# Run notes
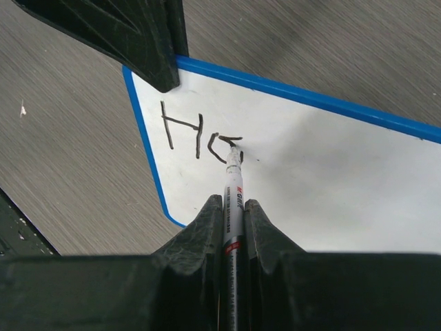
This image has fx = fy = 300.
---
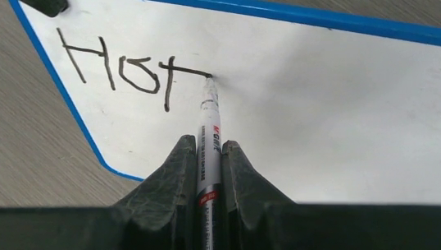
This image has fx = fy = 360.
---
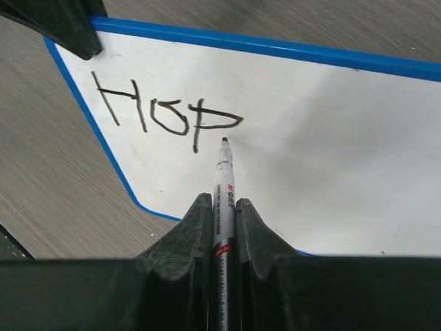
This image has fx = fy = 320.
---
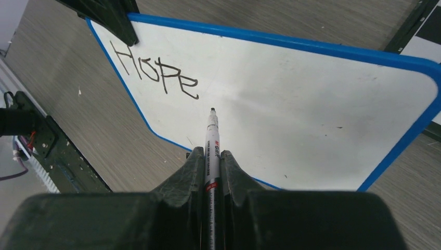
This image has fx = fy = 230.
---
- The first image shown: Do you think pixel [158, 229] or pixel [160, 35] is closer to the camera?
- The nearer one is pixel [160, 35].
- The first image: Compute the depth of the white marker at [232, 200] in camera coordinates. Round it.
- Around 14 cm.
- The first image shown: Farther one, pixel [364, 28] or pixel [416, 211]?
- Pixel [364, 28] is the more distant one.
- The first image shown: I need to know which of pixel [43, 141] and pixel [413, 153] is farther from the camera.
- Pixel [43, 141] is farther.
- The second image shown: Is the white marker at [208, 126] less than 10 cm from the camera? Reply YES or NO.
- NO
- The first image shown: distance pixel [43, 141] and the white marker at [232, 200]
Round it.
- About 35 cm apart.
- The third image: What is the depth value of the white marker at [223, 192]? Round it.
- Roughly 14 cm.
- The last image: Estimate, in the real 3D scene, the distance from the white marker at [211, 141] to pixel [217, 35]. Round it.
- Approximately 8 cm.
